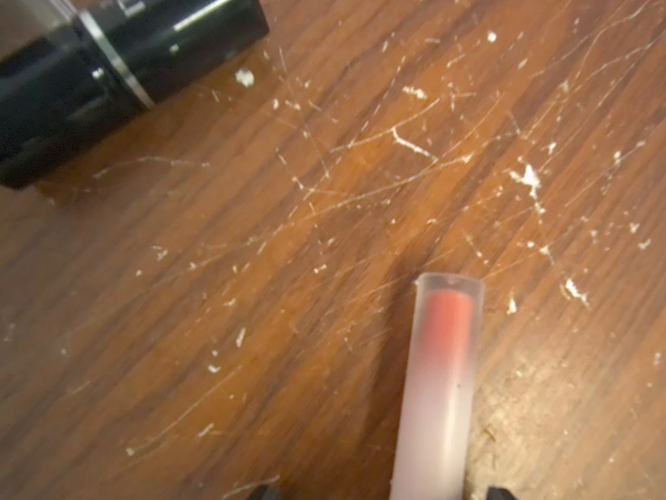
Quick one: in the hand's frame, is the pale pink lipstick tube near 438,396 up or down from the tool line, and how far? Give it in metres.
The gripper should go 0.025 metres up.
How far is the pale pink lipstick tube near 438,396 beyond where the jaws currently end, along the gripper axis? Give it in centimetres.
0.8 centimetres more.
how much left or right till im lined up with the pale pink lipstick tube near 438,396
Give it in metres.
Best guess: 0.015 metres right.
